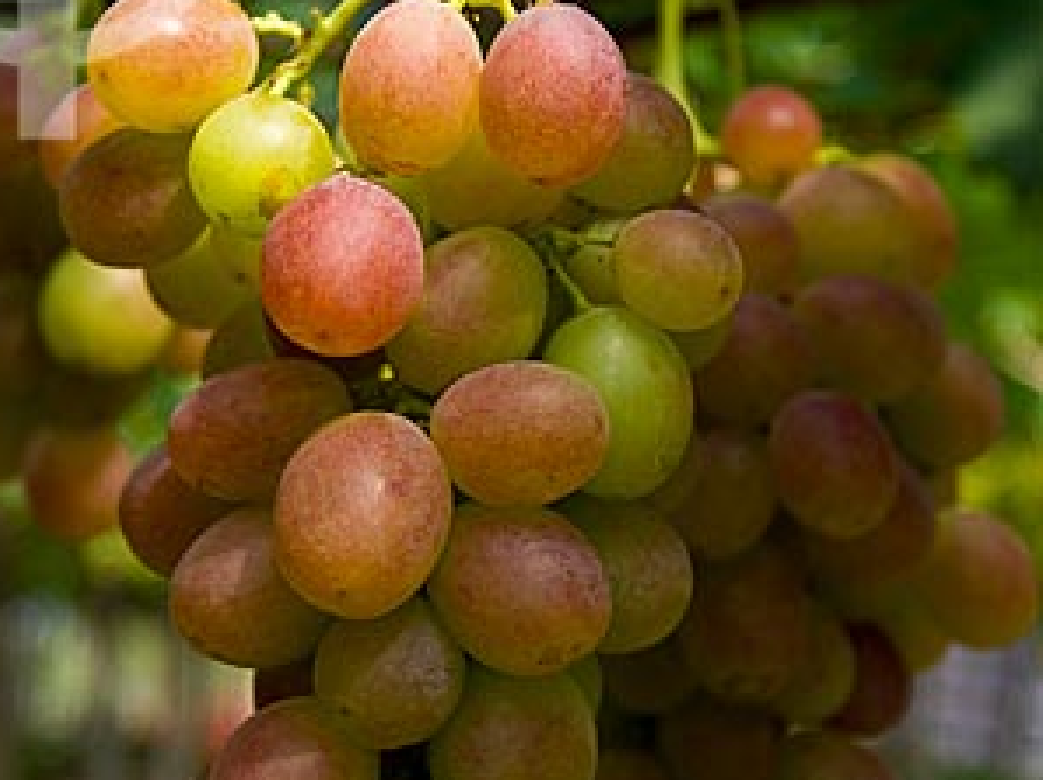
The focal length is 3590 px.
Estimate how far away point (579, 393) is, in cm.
42.3
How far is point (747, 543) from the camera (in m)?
0.501
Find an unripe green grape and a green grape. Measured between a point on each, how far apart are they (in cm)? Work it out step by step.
Unripe green grape: at (631, 396), depth ~ 43.5 cm
Green grape: at (362, 515), depth ~ 41.0 cm
Gap across the image ~ 3.5 cm
Depth gap = 43.5 - 41.0 = 2.5 cm
Distance = sqrt(gap across the image**2 + depth gap**2) = sqrt(3.5**2 + 2.5**2) = 4.3 cm
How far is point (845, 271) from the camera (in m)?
0.547
